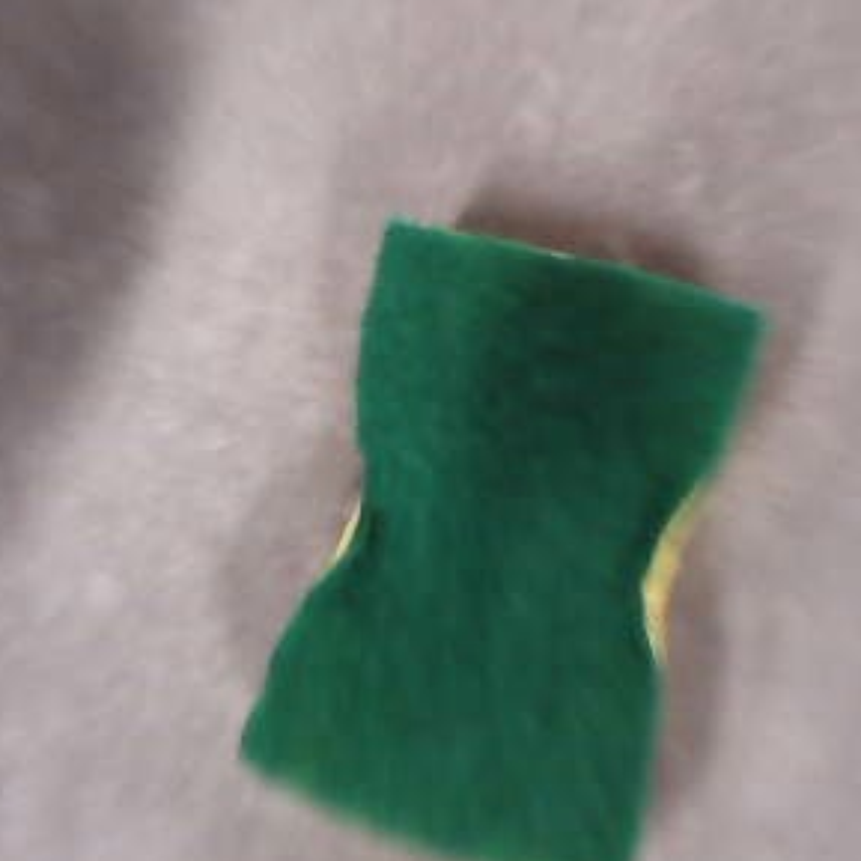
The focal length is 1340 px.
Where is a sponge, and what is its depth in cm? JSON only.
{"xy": [463, 674], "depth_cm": 21.9}
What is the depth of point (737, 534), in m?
0.248
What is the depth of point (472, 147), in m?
0.267
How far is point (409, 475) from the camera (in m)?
0.227
